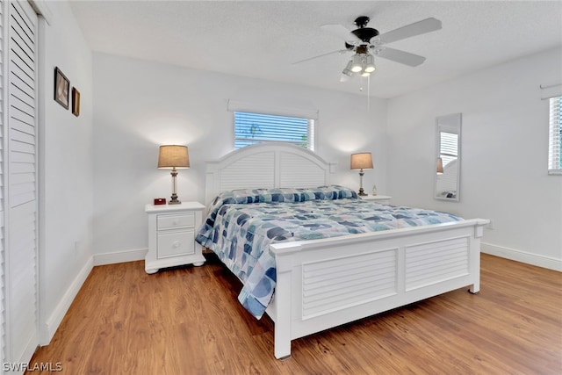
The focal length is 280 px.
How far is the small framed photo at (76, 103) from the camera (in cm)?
237.1
